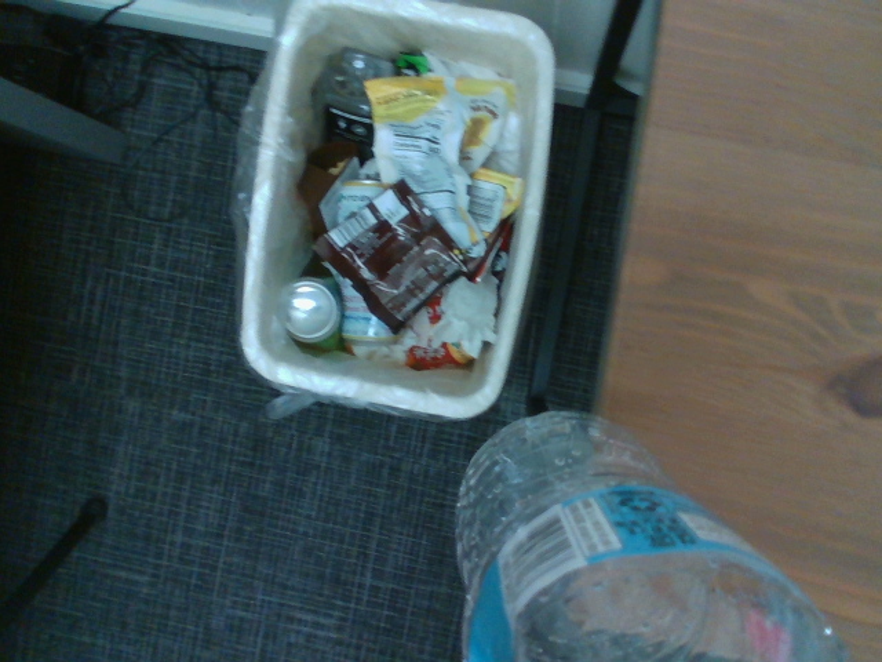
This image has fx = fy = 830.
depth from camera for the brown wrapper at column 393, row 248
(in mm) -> The brown wrapper at column 393, row 248 is at a depth of 712 millimetres.
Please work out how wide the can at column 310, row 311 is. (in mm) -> The breadth of the can at column 310, row 311 is about 50 millimetres.
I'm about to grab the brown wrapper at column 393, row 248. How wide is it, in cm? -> A gripper closing on the brown wrapper at column 393, row 248 needs an opening of about 9.1 centimetres.
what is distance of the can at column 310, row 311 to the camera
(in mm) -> The can at column 310, row 311 sits 704 millimetres from the camera.
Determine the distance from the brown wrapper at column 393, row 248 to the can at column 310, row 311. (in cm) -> In the real scene, the brown wrapper at column 393, row 248 and the can at column 310, row 311 are separated by 8.8 centimetres, point to point.
